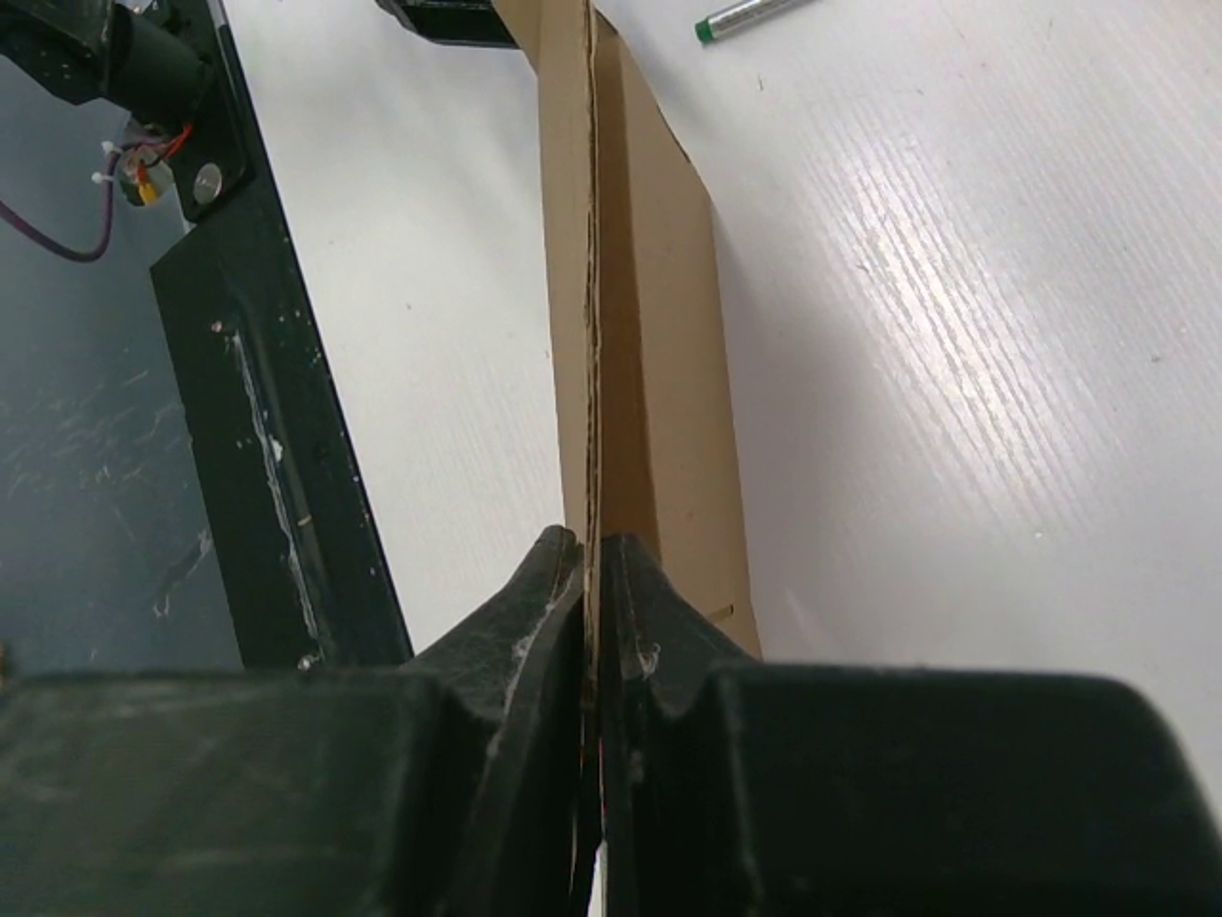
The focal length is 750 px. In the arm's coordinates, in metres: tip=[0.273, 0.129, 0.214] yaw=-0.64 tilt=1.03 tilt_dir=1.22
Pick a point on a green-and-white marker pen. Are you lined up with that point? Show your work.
Green-and-white marker pen: at (715, 27)
Spot straight below the gripper: (803, 535)
Gap right in the image ≈ -0.035 m
Gap up in the image ≈ 0.247 m
Image right, in the arm's axes = (cos(yaw), sin(yaw)) = (cos(-0.64), sin(-0.64)) = (0.802, -0.597)
Image up, in the arm's axes = (-sin(yaw), cos(yaw)) = (0.597, 0.802)
Move = gap right × image right + gap up × image up = -0.035 × (0.802, -0.597) + 0.247 × (0.597, 0.802) = (0.119, 0.219) m
Goal = tip + move = (0.273, 0.129) + (0.119, 0.219) = (0.392, 0.348) m
Distance to move = √(0.119² + 0.219²) = 0.249 m
Lined up (within 0.02 m)? 0.249 ≥ 0.02, so no
